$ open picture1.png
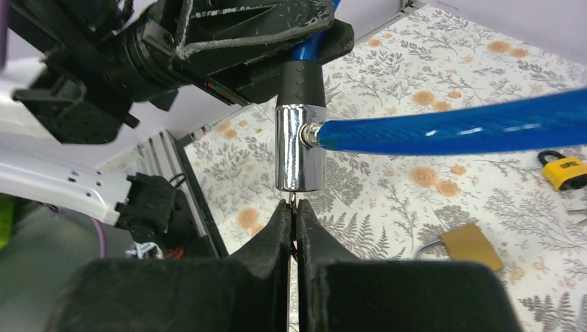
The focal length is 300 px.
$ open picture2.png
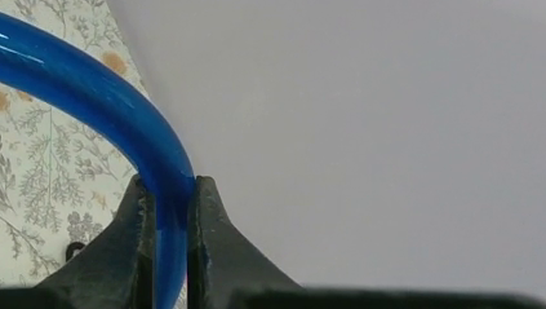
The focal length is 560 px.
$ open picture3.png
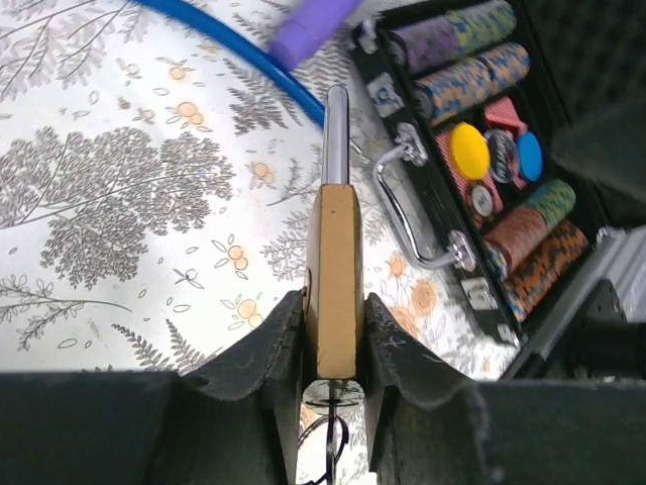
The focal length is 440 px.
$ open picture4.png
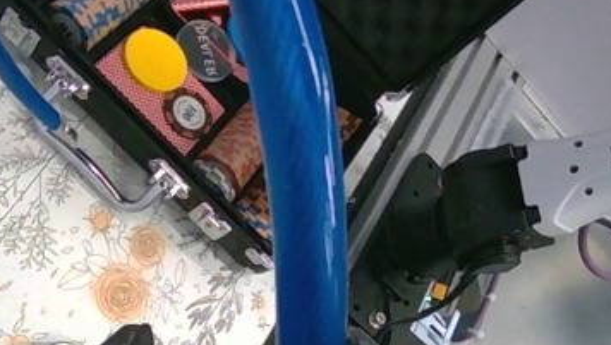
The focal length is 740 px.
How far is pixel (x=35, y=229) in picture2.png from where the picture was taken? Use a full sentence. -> From where the picture was taken, pixel (x=35, y=229) in picture2.png is about 51.7 centimeters away.
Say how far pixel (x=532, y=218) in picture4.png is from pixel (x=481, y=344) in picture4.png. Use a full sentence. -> A string stretched from pixel (x=532, y=218) in picture4.png to pixel (x=481, y=344) in picture4.png would measure 20.2 centimeters.
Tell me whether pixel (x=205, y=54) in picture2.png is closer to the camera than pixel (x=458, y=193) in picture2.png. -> no
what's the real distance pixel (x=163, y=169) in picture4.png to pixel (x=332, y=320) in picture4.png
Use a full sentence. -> The segment joining pixel (x=163, y=169) in picture4.png and pixel (x=332, y=320) in picture4.png has a length of 39.8 centimeters.
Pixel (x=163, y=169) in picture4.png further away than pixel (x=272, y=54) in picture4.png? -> yes
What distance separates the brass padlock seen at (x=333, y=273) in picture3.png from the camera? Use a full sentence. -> In camera coordinates, the brass padlock seen at (x=333, y=273) in picture3.png has a depth of 10.4 centimeters.
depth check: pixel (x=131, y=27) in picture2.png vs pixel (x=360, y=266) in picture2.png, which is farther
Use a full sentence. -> Comparing how far pixel (x=131, y=27) in picture2.png and pixel (x=360, y=266) in picture2.png are from the camera, the farther is pixel (x=131, y=27) in picture2.png.
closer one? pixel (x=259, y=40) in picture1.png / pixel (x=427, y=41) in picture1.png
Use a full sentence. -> Out of pixel (x=259, y=40) in picture1.png and pixel (x=427, y=41) in picture1.png, closest to the camera is pixel (x=259, y=40) in picture1.png.
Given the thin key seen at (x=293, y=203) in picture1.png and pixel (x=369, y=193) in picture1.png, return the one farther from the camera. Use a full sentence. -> Of the pair the thin key seen at (x=293, y=203) in picture1.png and pixel (x=369, y=193) in picture1.png, the one farther out is pixel (x=369, y=193) in picture1.png.
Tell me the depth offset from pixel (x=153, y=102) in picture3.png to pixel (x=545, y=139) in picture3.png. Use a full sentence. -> The distance from the camera to pixel (x=545, y=139) in picture3.png exceeds that to pixel (x=153, y=102) in picture3.png by 18.7 centimeters.
